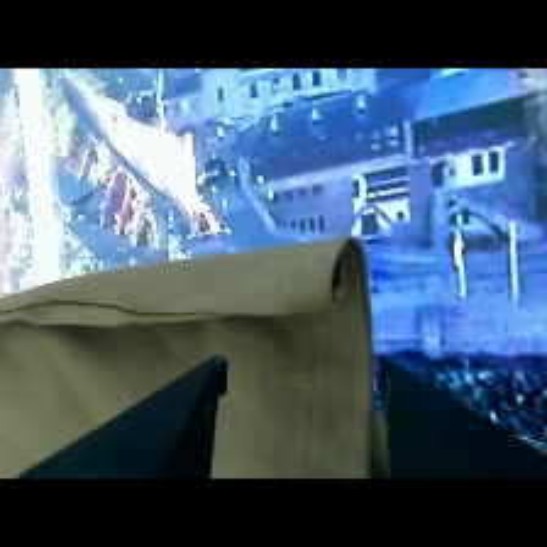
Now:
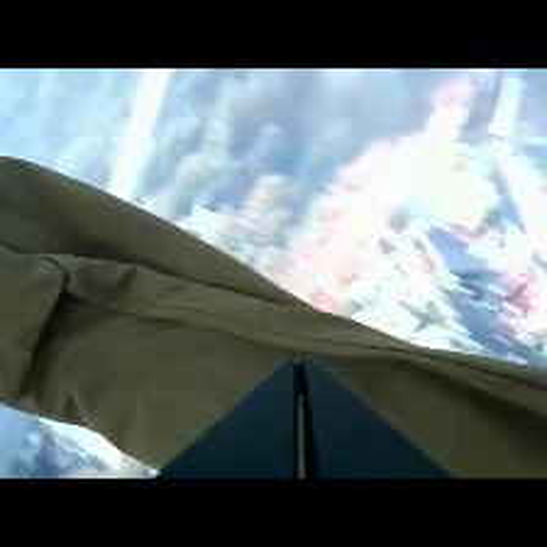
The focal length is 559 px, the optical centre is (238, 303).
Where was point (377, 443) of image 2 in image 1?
on the gripper
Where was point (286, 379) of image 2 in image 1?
on the gripper
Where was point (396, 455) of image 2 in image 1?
on the gripper
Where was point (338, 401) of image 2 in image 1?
on the gripper
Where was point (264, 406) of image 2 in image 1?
on the gripper
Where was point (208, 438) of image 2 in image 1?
on the gripper
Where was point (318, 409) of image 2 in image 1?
on the gripper
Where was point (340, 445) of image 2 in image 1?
on the gripper
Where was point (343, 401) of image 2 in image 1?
on the gripper
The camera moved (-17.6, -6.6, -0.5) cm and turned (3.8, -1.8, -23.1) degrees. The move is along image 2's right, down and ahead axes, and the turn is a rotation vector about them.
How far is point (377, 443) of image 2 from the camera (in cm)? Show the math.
Same point in image 1: it moves with the camera, so can't triangulate
Estimated depth ≈ 11.0 cm
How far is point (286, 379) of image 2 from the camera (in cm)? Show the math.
Same point in image 1: it moves with the camera, so can't triangulate
Estimated depth ≈ 14.5 cm
